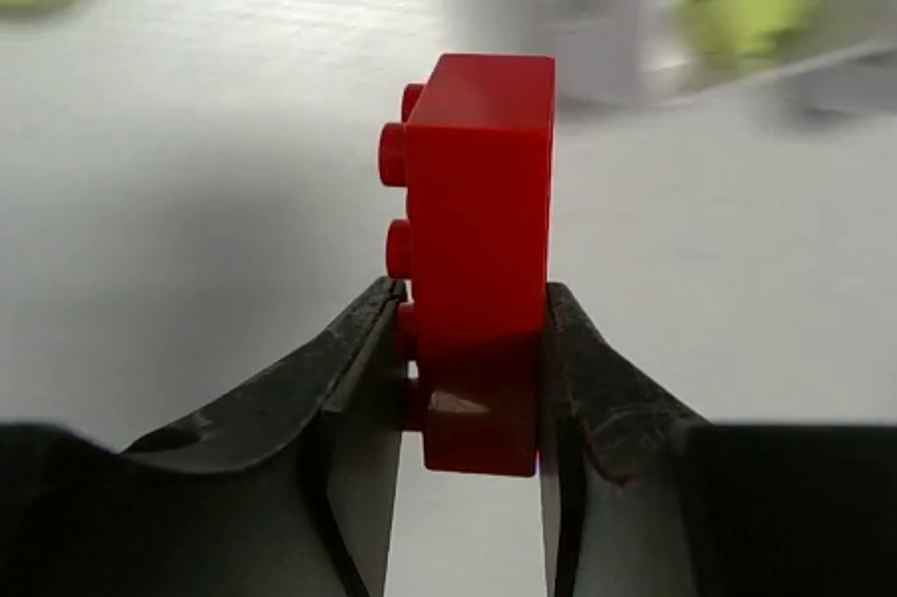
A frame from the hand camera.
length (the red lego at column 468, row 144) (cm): 7
